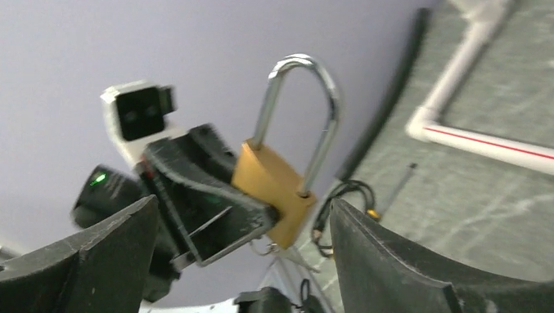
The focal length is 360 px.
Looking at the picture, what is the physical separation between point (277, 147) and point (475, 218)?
0.408m

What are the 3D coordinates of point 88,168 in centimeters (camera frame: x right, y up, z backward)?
(-37.9, -2.5, -69.1)

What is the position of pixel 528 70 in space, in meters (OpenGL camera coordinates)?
(0.318, 0.109, -0.466)

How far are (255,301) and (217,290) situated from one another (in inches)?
13.75

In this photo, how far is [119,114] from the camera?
0.277 meters

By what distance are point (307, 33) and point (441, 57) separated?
251 mm

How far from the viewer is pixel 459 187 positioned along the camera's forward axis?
0.469 meters

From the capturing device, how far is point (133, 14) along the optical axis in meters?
0.641

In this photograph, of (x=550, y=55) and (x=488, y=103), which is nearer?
(x=550, y=55)

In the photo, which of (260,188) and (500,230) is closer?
(260,188)

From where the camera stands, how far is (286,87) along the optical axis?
0.726m

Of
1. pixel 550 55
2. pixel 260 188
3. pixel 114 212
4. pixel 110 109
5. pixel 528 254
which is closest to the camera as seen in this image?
pixel 260 188

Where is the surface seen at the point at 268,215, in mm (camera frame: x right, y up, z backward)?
(-5, -35, -209)

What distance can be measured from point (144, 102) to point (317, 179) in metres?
0.542

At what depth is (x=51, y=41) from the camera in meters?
0.626

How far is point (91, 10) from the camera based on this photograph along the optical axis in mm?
626

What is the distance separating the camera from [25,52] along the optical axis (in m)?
0.622

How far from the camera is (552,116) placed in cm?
40.7

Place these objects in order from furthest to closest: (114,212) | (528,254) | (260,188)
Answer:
(528,254)
(114,212)
(260,188)

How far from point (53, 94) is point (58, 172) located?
152mm

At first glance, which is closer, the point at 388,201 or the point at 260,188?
the point at 260,188

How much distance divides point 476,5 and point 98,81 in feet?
2.119

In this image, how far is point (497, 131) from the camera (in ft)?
1.507
